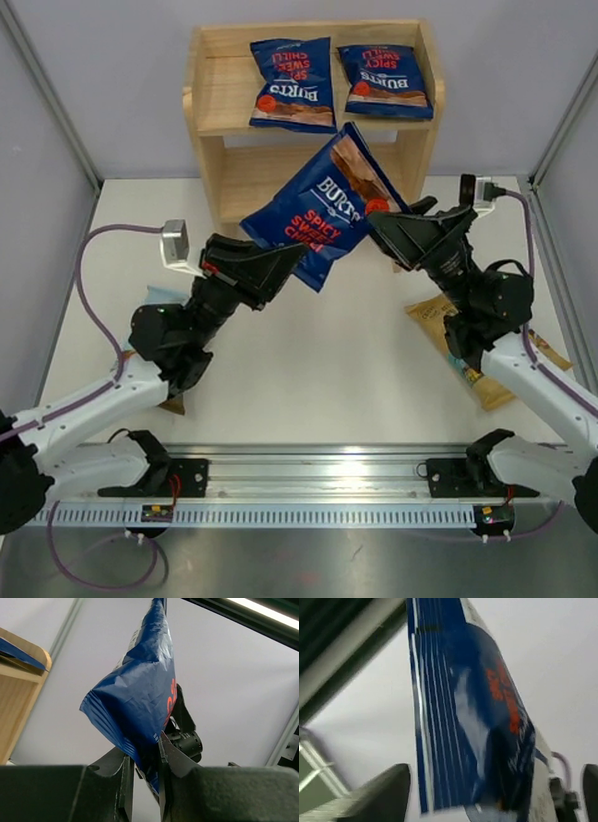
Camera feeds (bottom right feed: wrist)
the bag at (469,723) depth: 0.11 m
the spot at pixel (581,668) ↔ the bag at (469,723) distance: 0.71 m
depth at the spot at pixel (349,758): 0.94 m
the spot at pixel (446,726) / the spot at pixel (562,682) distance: 0.71 m
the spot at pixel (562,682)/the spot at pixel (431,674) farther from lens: the spot at pixel (562,682)
